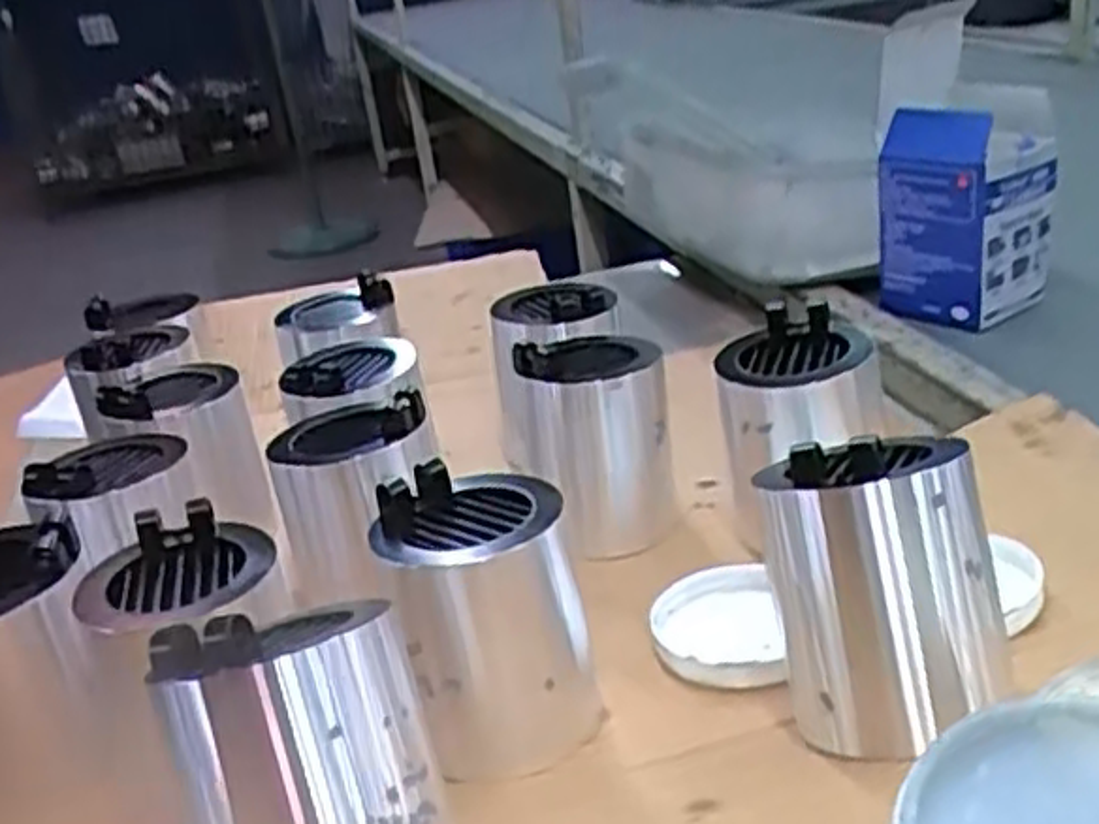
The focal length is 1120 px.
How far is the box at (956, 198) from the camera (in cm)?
87.7
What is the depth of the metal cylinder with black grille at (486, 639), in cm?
50.6
